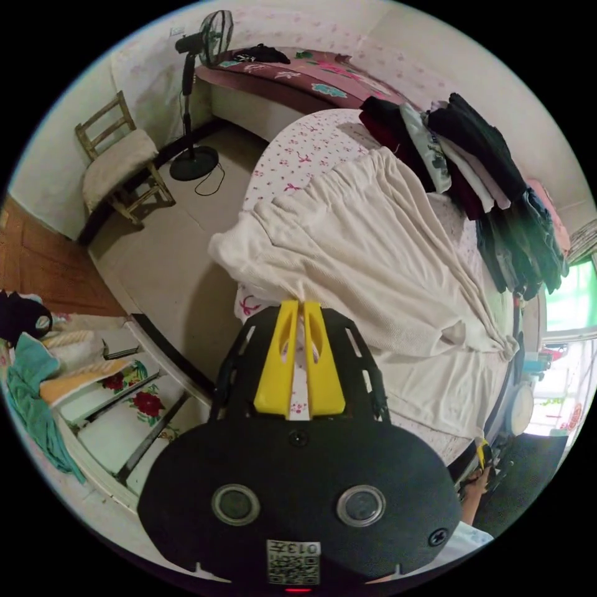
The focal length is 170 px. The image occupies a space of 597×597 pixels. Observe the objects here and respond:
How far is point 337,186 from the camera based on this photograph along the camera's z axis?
212mm

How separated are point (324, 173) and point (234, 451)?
306mm

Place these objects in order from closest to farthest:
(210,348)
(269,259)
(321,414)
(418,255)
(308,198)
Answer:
(321,414) → (269,259) → (308,198) → (418,255) → (210,348)

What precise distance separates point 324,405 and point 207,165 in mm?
1297

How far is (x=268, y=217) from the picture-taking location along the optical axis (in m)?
0.17

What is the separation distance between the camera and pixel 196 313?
2.504 ft

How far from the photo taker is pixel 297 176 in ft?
0.68

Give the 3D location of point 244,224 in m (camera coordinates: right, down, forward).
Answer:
(-0.058, -0.079, 0.161)

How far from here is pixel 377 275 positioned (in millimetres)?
198

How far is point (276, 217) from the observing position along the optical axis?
7.03 inches

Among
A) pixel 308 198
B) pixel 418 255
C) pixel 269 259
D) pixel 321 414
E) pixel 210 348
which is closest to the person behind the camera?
pixel 321 414

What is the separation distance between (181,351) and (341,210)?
903mm

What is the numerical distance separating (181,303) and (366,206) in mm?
873

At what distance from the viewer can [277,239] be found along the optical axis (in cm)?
17.2

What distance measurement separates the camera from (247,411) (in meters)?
0.06

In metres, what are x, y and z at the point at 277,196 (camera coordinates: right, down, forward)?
(-0.029, -0.131, 0.192)

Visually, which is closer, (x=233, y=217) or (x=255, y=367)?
(x=255, y=367)

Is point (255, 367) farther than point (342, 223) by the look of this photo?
No

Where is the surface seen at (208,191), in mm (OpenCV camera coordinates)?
(-538, -649, 808)

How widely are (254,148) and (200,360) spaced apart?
4.432 ft

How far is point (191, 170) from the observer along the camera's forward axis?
76.2cm

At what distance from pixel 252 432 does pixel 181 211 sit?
3.666 feet

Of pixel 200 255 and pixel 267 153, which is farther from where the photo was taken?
pixel 200 255
